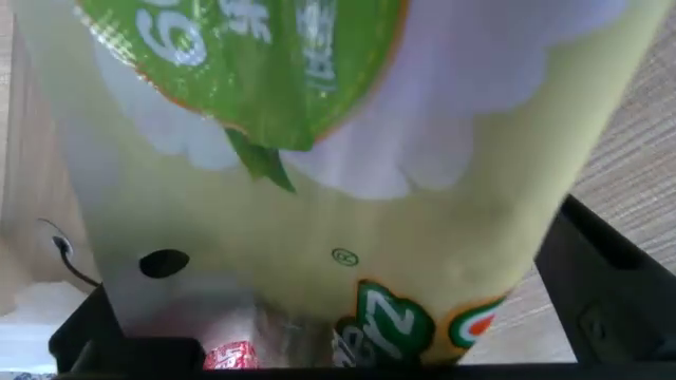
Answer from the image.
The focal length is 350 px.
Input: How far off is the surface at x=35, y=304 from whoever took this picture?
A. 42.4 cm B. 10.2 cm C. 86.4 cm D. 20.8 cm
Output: A. 42.4 cm
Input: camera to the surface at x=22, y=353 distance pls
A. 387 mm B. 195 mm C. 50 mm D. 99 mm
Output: A. 387 mm
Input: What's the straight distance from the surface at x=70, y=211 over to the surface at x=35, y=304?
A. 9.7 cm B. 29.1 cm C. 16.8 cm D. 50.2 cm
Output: C. 16.8 cm
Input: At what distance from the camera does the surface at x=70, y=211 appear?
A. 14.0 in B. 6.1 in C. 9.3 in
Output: A. 14.0 in
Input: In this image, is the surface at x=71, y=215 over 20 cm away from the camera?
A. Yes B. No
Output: A. Yes
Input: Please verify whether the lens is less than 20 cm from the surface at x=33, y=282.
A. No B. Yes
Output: A. No
